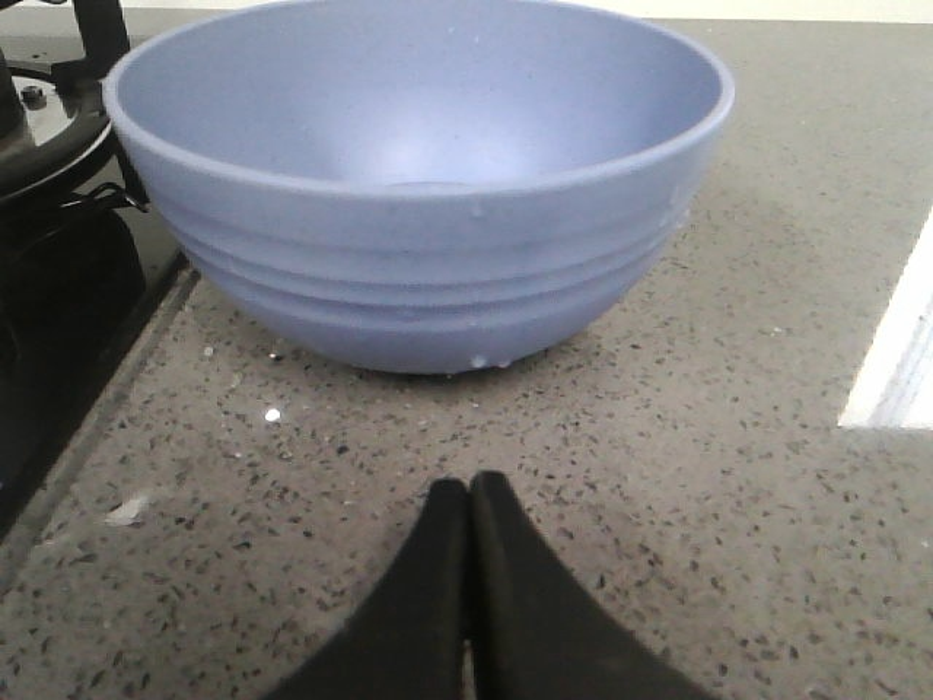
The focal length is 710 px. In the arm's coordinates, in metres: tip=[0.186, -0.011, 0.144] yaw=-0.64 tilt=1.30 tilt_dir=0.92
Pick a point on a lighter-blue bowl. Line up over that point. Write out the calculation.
Lighter-blue bowl: pixel (306, 124)
Spot straight below the gripper: (477, 641)
Offset right in the image ~ -0.053 m
Offset up in the image ~ 0.164 m
Image right, in the arm's axes = (cos(yaw), sin(yaw)) = (cos(-0.64), sin(-0.64)) = (0.802, -0.597)
Image up, in the arm's axes = (-sin(yaw), cos(yaw)) = (0.597, 0.802)
Move = offset right * image right + offset up * image up = -0.053 * (0.802, -0.597) + 0.164 * (0.597, 0.802) = (0.055, 0.163) m
Target = tip + move = (0.186, -0.011) + (0.055, 0.163) = (0.241, 0.152) m
Length of the move = sqrt(0.055**2 + 0.163**2) = 0.172 m
Lined up before moving (within 0.02 m)? 0.172 >= 0.02, so no
